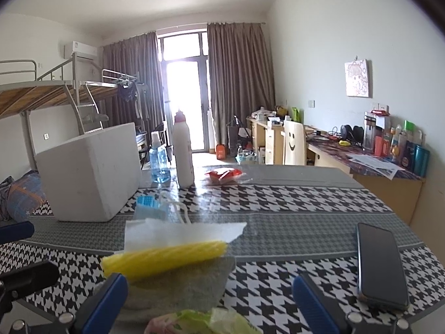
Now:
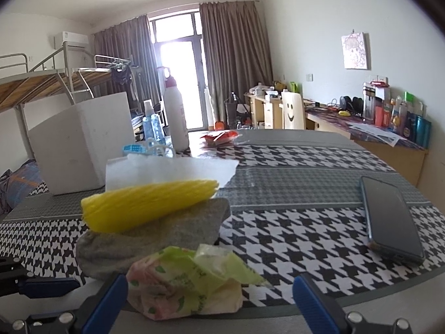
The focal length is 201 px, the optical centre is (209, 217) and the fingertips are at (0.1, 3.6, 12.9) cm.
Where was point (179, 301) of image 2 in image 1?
out of view
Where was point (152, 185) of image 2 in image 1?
[169, 248]
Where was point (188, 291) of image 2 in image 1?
out of view
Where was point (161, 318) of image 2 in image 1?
out of view
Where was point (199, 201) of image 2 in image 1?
[209, 259]
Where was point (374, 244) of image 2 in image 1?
[361, 296]
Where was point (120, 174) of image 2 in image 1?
[138, 236]
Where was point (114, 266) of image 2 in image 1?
[133, 316]
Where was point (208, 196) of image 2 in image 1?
[218, 255]
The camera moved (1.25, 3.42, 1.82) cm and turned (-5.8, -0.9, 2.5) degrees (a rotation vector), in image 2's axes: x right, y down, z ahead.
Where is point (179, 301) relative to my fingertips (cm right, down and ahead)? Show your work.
Same point in image 1: out of view, so can't triangulate
Depth by eye ≈ 11.9 cm
Right of the camera ≈ -2.0 cm
Down from the camera ≈ 5.4 cm
From the fingertips = (right, down, depth) - fingertips = (-2.0, 5.4, 11.9) - (0.1, 3.6, 12.9) = (-2.1, 1.8, -1.0) cm
Between the fingers? maybe
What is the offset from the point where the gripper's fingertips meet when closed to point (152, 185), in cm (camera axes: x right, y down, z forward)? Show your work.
Same point in image 1: (169, 248)
Lens distortion: small
With the camera's turn undone = (169, 248) rotated by (5.8, 0.9, -2.5) degrees = (174, 229)
Parallax in y = 229 - 185 = 44 px
Pixels from centre = 229 - 217 = 12 px
Depth = (focal length · move down - pixels from centre · move ahead) / parallax = (201 · 3.42 - 12 · 1.82) / 44 = (687.42 - 21.84) / 44 = 665.58 / 44 = 15.1 cm
Right of the camera ≈ -4.5 cm
Down from the camera ≈ -2.5 cm
From the fingertips = (right, down, depth) - fingertips = (-4.5, -2.5, 15.1) - (0.1, 3.6, 12.9) = (-4.6, -6.1, 2.2) cm
Between the fingers? no
